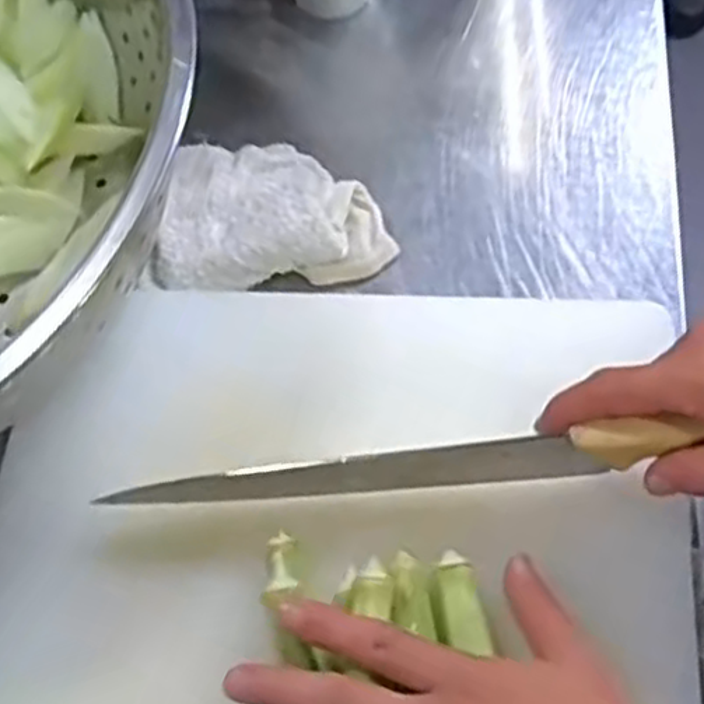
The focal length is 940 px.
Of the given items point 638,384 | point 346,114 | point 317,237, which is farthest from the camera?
point 346,114

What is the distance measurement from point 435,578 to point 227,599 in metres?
0.10

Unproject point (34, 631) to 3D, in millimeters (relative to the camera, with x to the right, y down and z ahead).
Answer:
(-149, 131, 462)

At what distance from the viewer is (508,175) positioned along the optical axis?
0.57m

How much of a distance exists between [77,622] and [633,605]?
0.863 feet

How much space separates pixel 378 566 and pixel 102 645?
13.8 centimetres

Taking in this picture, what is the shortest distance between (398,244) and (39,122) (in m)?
0.21

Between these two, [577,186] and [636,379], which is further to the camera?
[577,186]

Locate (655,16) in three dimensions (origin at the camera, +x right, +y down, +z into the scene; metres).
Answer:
(0.197, -0.218, 0.592)

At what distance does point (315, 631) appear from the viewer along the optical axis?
405mm

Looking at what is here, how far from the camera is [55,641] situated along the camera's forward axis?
0.46 metres

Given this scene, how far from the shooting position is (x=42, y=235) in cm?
55.7

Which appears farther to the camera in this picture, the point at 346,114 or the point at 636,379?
the point at 346,114

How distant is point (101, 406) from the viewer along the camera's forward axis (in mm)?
516

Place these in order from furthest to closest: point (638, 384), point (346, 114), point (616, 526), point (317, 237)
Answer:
point (346, 114) > point (317, 237) > point (616, 526) > point (638, 384)

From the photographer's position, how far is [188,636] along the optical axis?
0.46 metres

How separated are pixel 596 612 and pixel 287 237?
252 mm

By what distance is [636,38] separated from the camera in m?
0.59

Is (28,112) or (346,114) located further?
(346,114)

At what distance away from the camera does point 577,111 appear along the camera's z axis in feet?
1.91

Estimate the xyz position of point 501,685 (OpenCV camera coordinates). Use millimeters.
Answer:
(60, 133, 385)

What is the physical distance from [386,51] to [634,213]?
21.6 centimetres

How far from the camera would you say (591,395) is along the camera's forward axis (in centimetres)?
40.6
